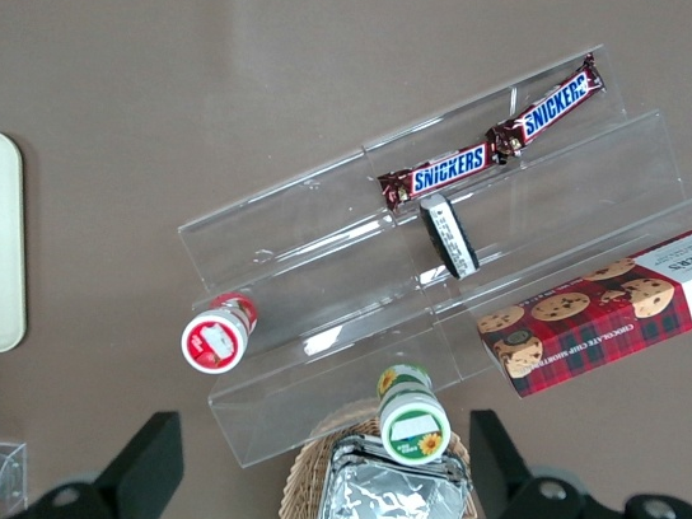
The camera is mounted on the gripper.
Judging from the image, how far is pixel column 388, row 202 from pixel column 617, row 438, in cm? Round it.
Somewhere around 42 cm.
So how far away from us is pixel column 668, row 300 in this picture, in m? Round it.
Pixel column 668, row 300 sits about 0.36 m away.
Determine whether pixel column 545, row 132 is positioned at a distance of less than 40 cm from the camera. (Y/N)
N.
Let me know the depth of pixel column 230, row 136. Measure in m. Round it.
0.56 m or so.
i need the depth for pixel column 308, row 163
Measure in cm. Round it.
Maybe 56 cm.
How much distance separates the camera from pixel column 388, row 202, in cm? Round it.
Pixel column 388, row 202 sits about 51 cm away.
